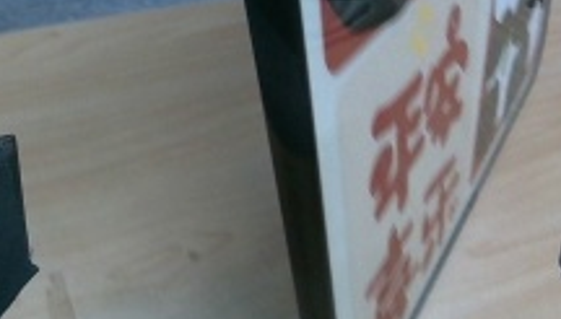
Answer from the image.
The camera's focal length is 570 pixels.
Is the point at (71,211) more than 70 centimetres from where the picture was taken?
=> no
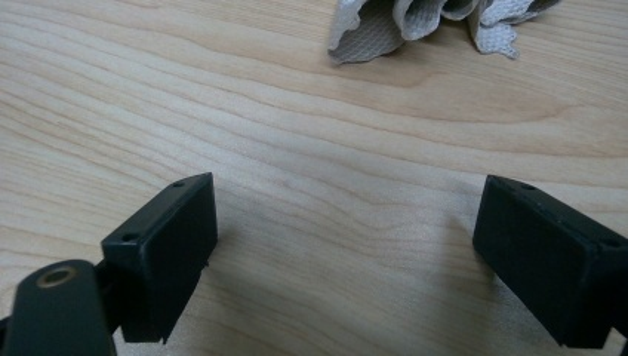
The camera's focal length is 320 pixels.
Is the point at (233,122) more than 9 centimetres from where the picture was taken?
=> yes
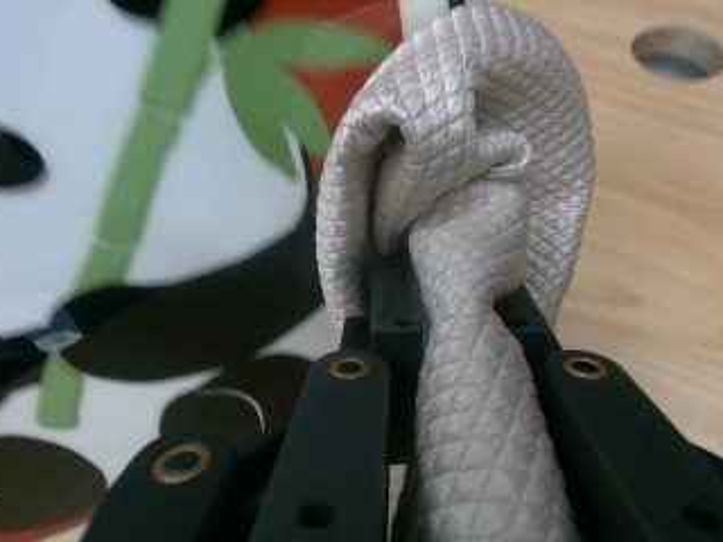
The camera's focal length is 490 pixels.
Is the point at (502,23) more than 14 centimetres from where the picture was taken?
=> no
